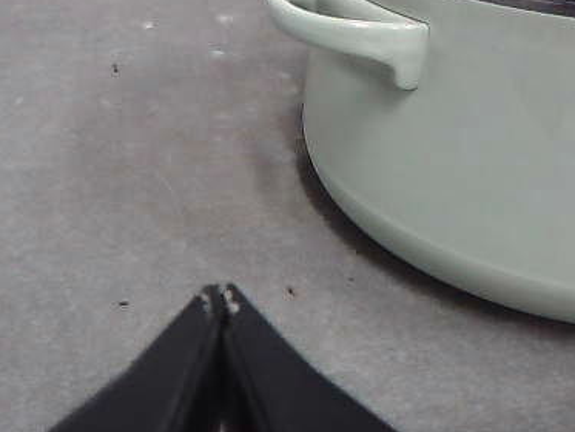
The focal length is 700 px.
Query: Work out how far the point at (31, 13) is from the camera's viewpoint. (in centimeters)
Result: 58.8
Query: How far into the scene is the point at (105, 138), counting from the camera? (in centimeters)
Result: 41.7
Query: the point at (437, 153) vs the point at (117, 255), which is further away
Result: point at (117, 255)
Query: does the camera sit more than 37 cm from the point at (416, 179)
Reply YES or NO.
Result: NO.
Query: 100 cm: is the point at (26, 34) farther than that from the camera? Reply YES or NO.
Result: NO.
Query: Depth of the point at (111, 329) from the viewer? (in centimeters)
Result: 29.2
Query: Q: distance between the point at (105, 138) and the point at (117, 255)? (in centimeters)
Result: 11.3
